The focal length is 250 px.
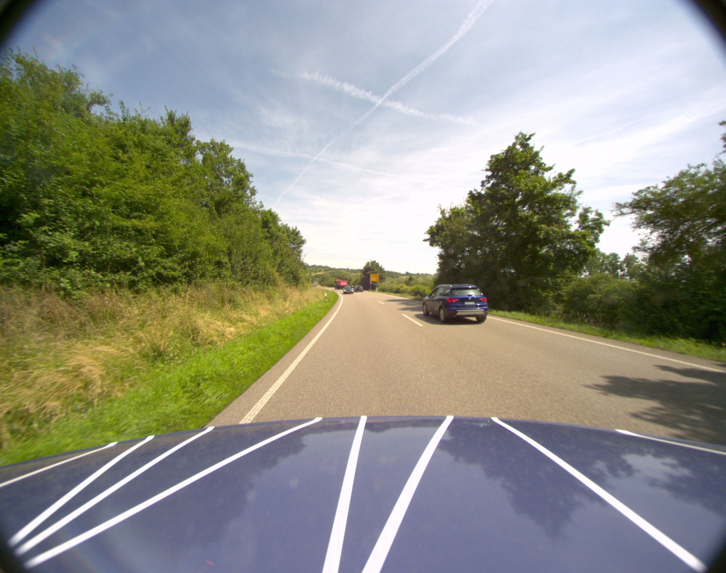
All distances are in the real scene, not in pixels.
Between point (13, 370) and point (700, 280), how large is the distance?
1556cm

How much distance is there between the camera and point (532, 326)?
9.66 meters

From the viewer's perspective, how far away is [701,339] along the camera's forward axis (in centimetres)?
714

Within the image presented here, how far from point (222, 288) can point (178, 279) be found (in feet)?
10.6

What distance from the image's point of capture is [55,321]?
5.53 metres

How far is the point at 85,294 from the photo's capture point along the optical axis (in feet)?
21.1

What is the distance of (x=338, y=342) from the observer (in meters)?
7.67

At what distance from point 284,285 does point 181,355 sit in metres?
16.8

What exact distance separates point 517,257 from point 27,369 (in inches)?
712

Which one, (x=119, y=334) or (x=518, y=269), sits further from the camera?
(x=518, y=269)

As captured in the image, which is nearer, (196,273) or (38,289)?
(38,289)

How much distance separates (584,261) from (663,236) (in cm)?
360

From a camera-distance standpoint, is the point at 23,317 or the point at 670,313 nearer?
the point at 23,317

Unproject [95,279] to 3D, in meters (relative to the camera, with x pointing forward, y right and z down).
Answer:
(6.73, -7.09, -0.26)

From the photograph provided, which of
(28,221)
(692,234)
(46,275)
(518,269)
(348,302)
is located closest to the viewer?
(46,275)

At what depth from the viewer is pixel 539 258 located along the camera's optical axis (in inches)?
550

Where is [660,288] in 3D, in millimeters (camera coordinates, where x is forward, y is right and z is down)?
(7851, 9133, -14)

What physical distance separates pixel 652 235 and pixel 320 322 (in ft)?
43.9

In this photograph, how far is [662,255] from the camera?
8684mm

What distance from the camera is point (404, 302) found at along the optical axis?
23242mm

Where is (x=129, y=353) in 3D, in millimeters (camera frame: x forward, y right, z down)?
(5477, -5048, 1380)

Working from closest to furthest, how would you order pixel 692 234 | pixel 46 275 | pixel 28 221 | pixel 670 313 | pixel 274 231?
pixel 46 275 < pixel 28 221 < pixel 670 313 < pixel 692 234 < pixel 274 231

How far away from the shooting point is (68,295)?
5.86 m
